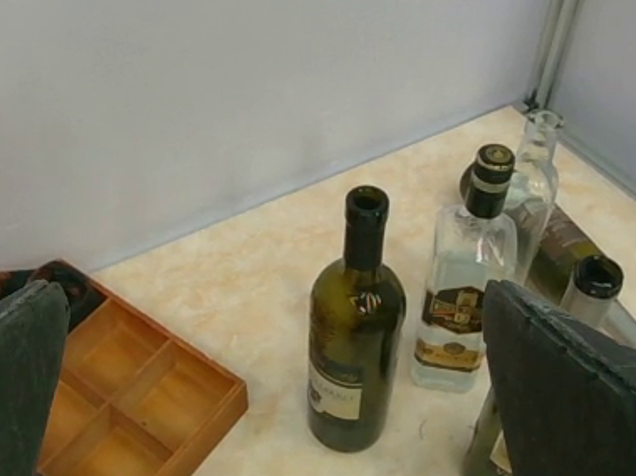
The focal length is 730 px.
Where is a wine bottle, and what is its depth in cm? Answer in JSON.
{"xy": [475, 235], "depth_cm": 57.3}
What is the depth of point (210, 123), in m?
0.81
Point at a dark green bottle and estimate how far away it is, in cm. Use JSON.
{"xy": [356, 295], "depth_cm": 53.4}
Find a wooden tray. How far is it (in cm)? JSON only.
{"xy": [148, 403], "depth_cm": 70.1}
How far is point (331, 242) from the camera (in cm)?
85.5
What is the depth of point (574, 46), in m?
0.99
